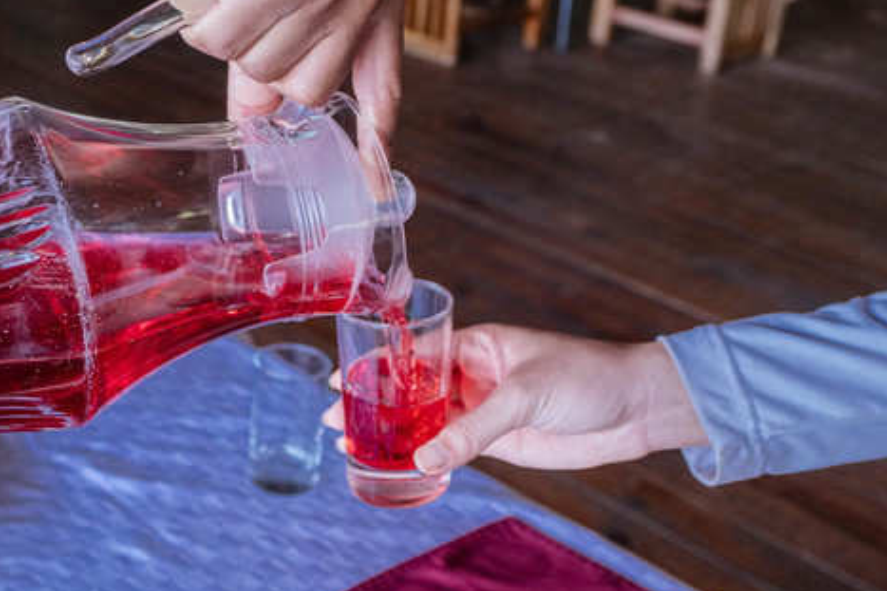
The estimate for the length of the small drinking glass at (x=396, y=396) is 4.3 in.
The small drinking glass at (x=396, y=396) has a width of 2.0 in.
